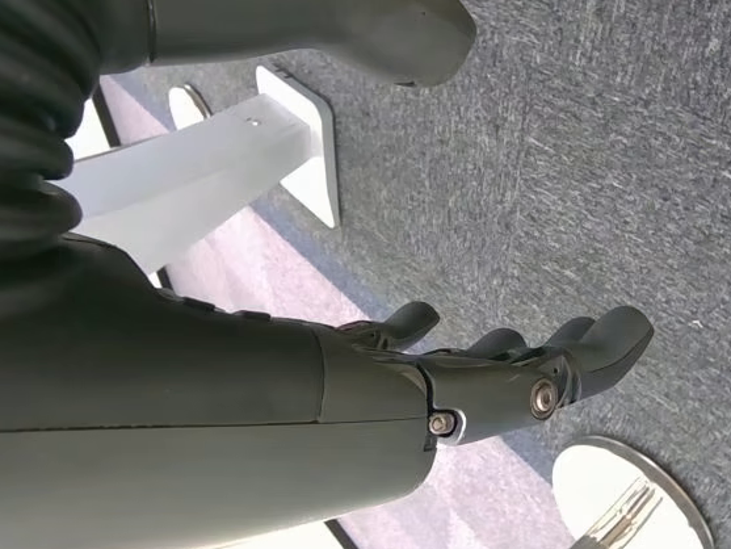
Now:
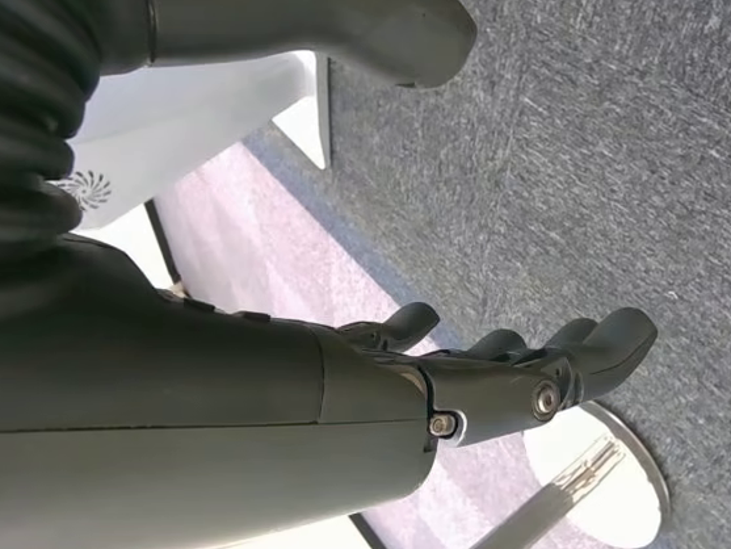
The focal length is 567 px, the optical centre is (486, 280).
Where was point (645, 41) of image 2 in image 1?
[646, 70]
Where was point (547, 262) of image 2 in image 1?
[564, 301]
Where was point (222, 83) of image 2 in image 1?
[231, 149]
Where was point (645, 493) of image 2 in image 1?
[687, 539]
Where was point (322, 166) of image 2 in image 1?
[331, 225]
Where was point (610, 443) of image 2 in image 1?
[645, 487]
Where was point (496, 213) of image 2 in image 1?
[509, 256]
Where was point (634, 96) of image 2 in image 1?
[640, 125]
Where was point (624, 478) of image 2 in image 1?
[662, 524]
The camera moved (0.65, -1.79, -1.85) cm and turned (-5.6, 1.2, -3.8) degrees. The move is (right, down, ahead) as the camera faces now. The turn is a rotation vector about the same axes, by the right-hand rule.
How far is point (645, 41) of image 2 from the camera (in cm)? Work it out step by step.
In image 1: (646, 70)
Lens distortion: small
Without the rotation = (646, 70) rotated by (5.6, -1.2, 3.8) degrees = (655, 17)
Shift in y = 17 - 41 = -24 px
Pixels from centre = 17 - 280 = -263 px
Depth = (focal length × move down - pixels from centre × move ahead) / shift = (567 × (-1.79) - (-263) × (-1.85)) / (-24) = (-1014.93 - 486.55) / (-24) = -1501.48 / (-24) = 62.6 cm
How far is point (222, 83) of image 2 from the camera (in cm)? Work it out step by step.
In image 1: (231, 149)
Lens distortion: small
Without the rotation = (231, 149) rotated by (5.6, -1.2, 3.8) degrees = (220, 70)
Shift in y = 70 - 83 = -13 px
Pixels from centre = 70 - 280 = -210 px
Depth = (focal length × move down - pixels from centre × move ahead) / shift = (567 × (-1.79) - (-210) × (-1.85)) / (-13) = (-1014.93 - 388.5) / (-13) = -1403.43 / (-13) = 108.0 cm
